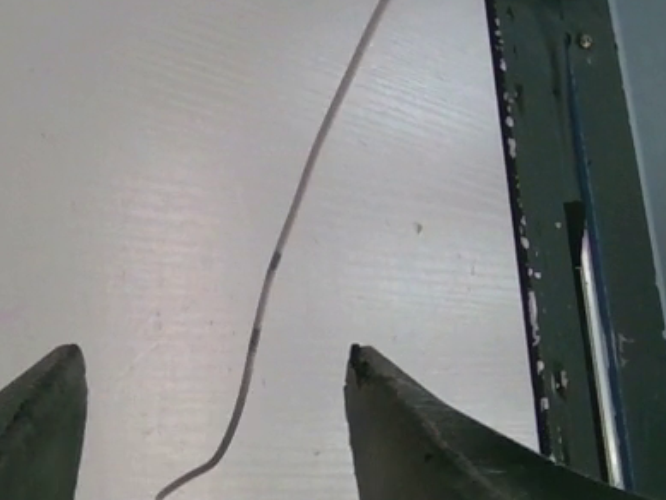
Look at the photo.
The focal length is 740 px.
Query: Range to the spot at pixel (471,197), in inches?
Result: Estimated at 14.8 inches.
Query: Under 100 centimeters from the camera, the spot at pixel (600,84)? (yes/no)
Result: yes
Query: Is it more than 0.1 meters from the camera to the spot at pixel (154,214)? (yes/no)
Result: yes
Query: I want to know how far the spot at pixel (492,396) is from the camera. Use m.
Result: Maybe 0.349 meters.
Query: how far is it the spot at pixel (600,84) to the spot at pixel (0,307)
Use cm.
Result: Close to 39.1 centimeters.
